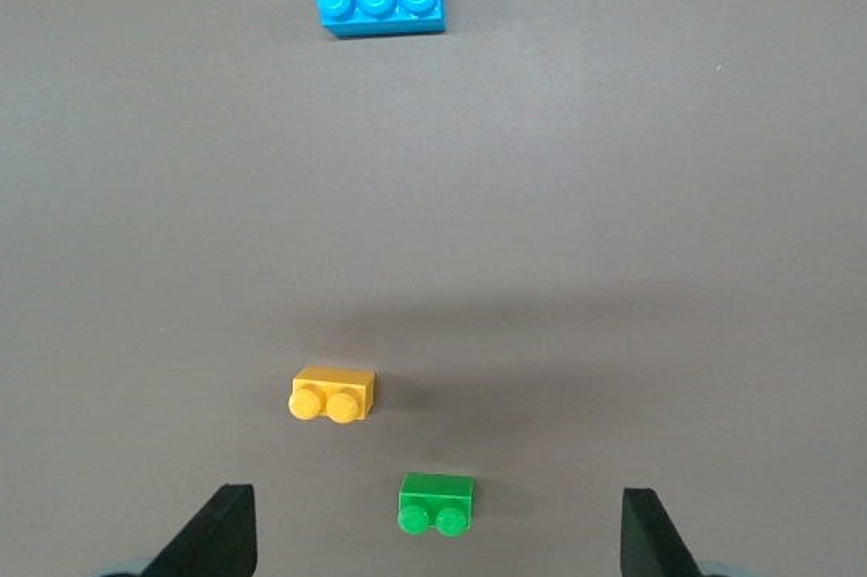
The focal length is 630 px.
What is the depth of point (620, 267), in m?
0.536
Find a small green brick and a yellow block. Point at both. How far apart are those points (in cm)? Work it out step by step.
Small green brick: pixel (431, 500), depth ≈ 53.3 cm
Yellow block: pixel (335, 392), depth ≈ 51.7 cm
Offset in the image plane ≈ 12.4 cm
Depth offset = 53.3 - 51.7 = 1.6 cm
Total distance = √(offset in the image plane² + depth offset²) = √(12.4² + 1.6²) = 12.5 cm
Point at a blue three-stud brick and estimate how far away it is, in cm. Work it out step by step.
Pixel: (373, 7)
Opposite edges: (319, 9), (443, 2)
Apparent size = √((443 - 319)² + (9 - 2)²) = 124 px
Real size ≈ 9.2 cm
Distance = focal length × real size / apparent size = 630 × 9.2 / 124 = 46.7 cm
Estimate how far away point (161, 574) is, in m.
0.115
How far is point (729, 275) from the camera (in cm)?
53.4
